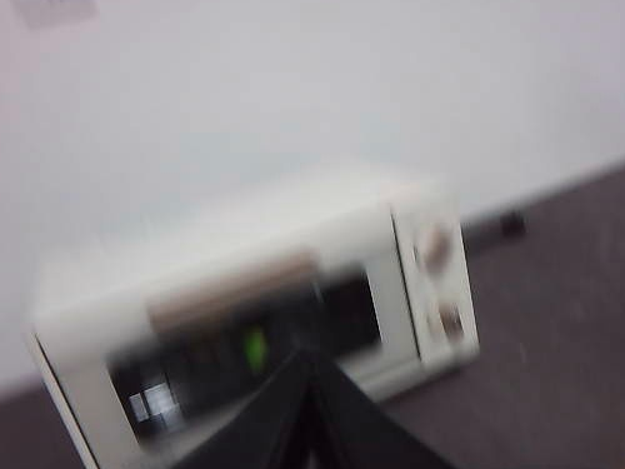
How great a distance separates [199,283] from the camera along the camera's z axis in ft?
1.402

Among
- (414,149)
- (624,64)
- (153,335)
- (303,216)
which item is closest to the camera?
(153,335)

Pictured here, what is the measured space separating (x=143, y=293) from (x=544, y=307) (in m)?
0.465

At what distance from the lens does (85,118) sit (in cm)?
73.3

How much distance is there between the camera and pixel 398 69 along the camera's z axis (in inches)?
34.44

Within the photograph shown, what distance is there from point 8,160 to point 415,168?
0.588 m

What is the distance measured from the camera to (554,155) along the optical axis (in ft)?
3.350

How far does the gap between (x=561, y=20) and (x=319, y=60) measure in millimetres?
436

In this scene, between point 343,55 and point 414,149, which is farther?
point 414,149

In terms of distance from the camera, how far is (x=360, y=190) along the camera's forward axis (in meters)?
0.538

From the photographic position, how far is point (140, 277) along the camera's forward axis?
1.453 ft

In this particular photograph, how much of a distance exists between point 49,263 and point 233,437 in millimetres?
529

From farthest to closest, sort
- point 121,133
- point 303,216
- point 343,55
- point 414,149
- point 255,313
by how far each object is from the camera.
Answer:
1. point 414,149
2. point 343,55
3. point 121,133
4. point 303,216
5. point 255,313

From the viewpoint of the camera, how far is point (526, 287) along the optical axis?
711mm

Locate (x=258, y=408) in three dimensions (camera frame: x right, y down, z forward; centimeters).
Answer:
(-1.0, 3.1, 9.9)

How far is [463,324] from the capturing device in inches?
21.17

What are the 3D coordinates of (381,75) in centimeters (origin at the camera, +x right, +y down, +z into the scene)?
(10.5, -24.0, 86.8)

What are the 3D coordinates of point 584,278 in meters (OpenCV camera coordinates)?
(0.334, 0.054, 0.702)

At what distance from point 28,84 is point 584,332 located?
0.702 metres

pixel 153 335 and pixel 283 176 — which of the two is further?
pixel 283 176

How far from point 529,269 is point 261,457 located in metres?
0.732

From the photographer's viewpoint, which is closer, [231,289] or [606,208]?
[231,289]

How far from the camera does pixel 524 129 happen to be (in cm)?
98.4
